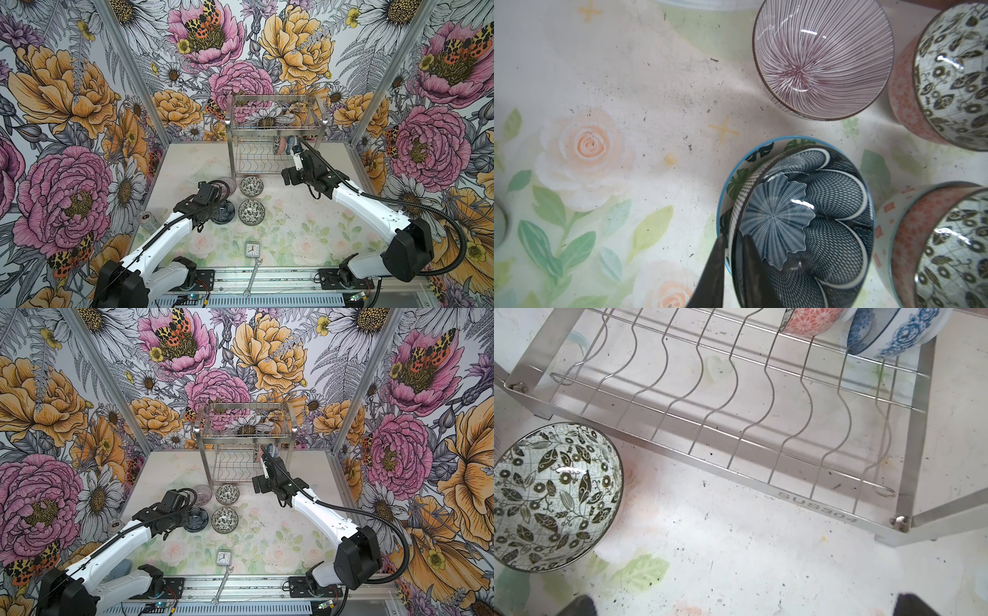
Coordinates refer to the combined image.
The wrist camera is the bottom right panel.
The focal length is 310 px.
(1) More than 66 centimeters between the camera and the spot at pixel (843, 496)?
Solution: nope
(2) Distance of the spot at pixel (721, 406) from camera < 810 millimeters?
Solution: yep
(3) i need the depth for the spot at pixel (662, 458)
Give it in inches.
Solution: roughly 12.7 inches
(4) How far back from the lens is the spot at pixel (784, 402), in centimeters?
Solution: roughly 33.8 centimeters
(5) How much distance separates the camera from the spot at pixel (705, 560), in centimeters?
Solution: roughly 29.4 centimeters
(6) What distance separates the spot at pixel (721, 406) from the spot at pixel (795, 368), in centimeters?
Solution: roughly 9.7 centimeters
